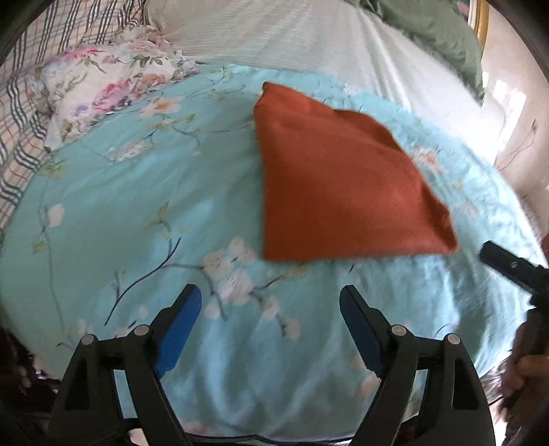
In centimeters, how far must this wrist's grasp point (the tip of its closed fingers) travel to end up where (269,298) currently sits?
2.3

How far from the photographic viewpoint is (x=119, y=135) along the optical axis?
25.5 cm

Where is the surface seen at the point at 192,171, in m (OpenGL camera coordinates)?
(-0.089, 0.068, -0.224)

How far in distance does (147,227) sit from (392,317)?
0.23 meters

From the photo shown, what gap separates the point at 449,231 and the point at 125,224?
36.6 cm

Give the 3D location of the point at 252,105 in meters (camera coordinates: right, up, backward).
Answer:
(-0.035, 0.232, -0.345)

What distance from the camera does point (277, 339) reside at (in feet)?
0.43

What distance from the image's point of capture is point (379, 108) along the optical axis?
455 mm

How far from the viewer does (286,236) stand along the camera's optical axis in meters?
0.17

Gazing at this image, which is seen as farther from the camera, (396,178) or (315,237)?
(396,178)

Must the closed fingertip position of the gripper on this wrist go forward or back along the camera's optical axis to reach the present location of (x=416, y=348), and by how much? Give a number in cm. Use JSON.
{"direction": "back", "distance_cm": 7.6}

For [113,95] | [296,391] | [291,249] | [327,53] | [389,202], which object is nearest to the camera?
[296,391]

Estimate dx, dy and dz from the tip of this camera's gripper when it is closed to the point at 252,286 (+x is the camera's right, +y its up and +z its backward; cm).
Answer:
(-1.3, -0.7, -2.2)

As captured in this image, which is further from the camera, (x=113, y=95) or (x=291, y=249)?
(x=113, y=95)

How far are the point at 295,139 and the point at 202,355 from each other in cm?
23.2

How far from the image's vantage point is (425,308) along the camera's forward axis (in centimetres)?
15.9

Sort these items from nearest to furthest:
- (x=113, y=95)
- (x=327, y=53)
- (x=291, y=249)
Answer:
(x=291, y=249) < (x=113, y=95) < (x=327, y=53)

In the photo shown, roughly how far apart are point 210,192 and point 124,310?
0.450 ft

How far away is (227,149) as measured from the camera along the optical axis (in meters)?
0.26

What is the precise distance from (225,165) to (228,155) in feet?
0.07

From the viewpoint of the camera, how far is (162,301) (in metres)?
0.13

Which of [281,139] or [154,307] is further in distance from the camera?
[281,139]

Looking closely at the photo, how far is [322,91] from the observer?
42.8cm

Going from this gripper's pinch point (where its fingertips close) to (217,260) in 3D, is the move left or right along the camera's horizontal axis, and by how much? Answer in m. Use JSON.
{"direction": "left", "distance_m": 0.042}

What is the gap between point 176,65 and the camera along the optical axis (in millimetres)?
400

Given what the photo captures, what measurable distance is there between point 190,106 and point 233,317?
366 mm

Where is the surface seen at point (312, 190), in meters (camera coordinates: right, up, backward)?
(0.037, 0.036, -0.186)
